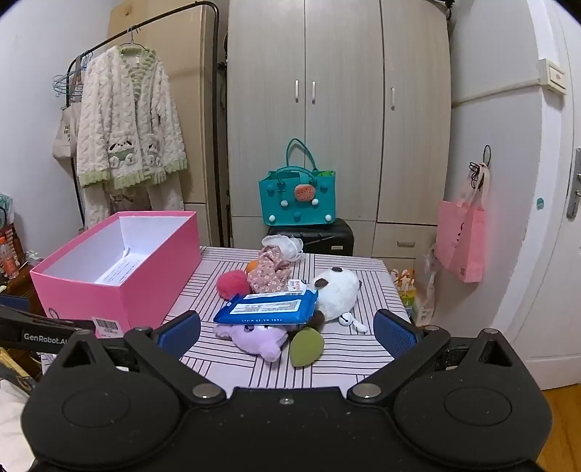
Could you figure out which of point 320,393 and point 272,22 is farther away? point 272,22
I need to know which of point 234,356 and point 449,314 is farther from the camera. point 449,314
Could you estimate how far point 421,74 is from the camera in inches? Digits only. 36.3
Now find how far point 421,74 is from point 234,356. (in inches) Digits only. 51.5
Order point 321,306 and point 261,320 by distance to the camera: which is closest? point 261,320
